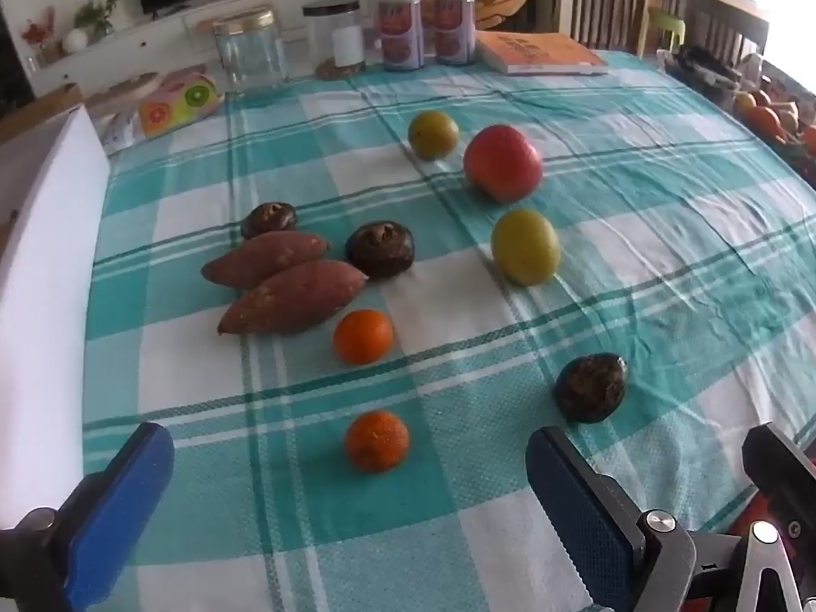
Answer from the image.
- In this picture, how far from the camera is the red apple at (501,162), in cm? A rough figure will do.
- About 31 cm
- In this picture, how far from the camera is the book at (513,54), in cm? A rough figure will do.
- About 55 cm
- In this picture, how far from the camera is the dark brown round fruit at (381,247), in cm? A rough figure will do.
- About 29 cm
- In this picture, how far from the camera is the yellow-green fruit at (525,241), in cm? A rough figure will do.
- About 26 cm
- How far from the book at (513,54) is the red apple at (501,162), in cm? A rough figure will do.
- About 38 cm
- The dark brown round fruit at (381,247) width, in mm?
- About 48 mm
